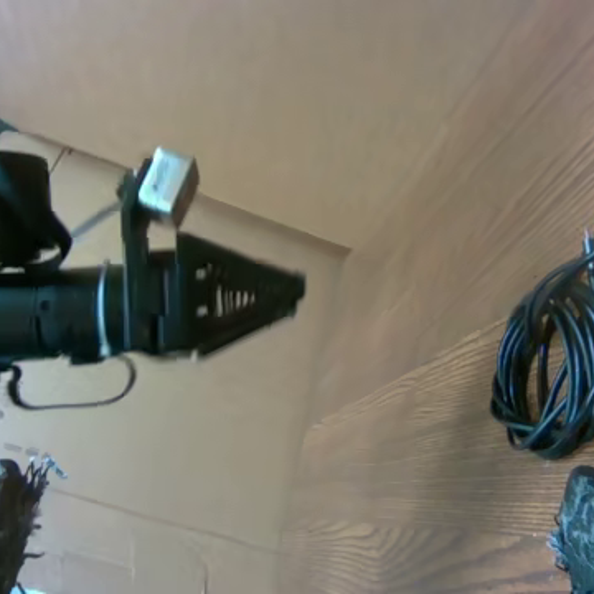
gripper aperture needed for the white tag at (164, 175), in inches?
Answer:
1.3 in or so.
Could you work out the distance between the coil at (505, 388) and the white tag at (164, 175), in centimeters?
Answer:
26.5 cm
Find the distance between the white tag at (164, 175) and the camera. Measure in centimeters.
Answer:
I'd say 33.5 cm.
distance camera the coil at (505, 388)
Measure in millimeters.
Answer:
Looks like 364 mm.
